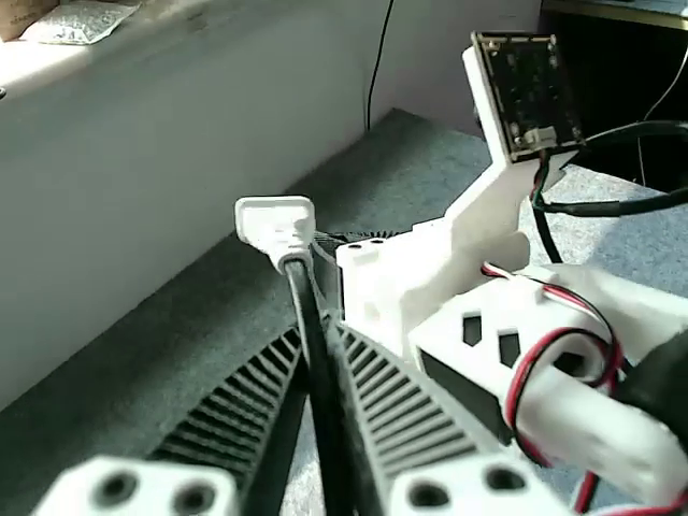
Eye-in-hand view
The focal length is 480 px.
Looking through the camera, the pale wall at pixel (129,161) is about 47.1 centimetres away.
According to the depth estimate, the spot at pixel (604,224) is 55.1 centimetres from the camera.
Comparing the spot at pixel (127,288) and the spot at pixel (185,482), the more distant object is the spot at pixel (127,288).
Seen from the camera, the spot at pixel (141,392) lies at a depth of 46.7 centimetres.
